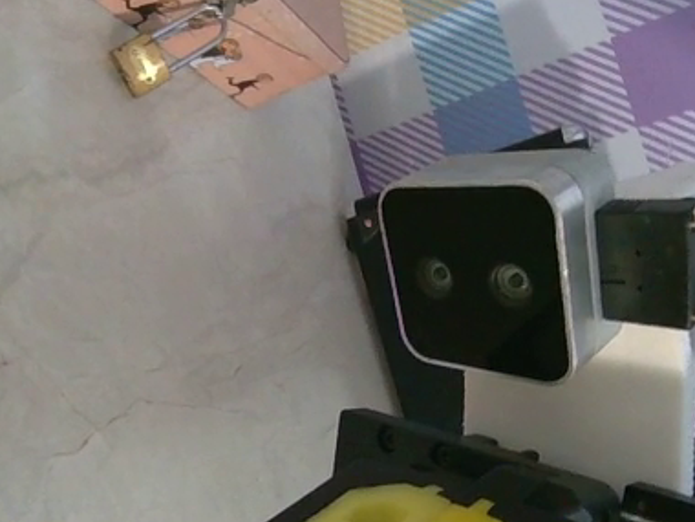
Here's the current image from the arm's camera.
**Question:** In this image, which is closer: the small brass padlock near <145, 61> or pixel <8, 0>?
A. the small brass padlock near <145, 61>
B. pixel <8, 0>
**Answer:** B. pixel <8, 0>

